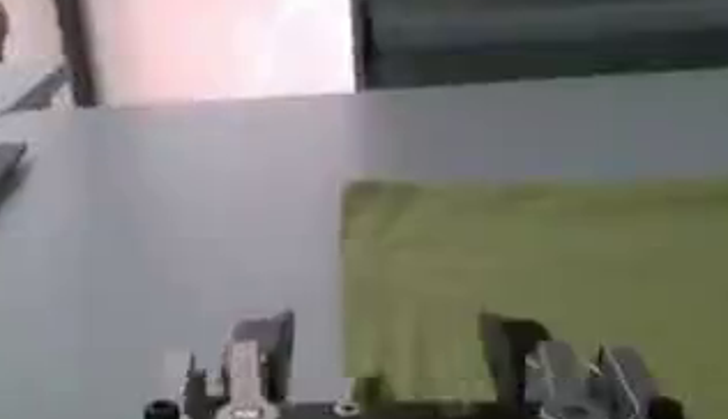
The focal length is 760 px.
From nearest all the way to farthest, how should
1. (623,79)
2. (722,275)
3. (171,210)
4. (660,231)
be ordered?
(722,275) < (660,231) < (171,210) < (623,79)

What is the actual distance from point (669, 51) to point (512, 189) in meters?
1.255

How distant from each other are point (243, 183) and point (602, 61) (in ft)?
4.062

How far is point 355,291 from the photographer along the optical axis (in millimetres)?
391

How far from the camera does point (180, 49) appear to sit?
1815 mm

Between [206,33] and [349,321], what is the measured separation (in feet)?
5.086

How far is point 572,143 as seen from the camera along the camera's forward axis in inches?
21.86

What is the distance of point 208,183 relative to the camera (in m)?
0.525

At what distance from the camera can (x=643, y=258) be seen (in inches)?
15.90

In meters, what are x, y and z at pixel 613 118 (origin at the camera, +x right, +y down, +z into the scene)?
(0.196, -0.072, 0.600)

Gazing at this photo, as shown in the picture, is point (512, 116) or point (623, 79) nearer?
point (512, 116)

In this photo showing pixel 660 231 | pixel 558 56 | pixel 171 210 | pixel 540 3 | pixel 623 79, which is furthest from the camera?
pixel 558 56

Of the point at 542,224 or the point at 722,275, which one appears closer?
the point at 722,275

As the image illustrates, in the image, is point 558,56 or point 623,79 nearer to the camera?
point 623,79

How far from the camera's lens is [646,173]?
1.648ft

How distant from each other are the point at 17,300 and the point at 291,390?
172 mm

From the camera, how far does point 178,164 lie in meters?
0.558

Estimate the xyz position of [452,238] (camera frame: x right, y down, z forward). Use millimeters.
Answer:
(50, 15, 433)

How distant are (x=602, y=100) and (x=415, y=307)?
0.349 m

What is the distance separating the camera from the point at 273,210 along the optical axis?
0.482m

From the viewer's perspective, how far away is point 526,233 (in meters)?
0.435

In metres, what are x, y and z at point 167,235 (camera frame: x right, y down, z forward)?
(-0.119, 0.015, 0.457)
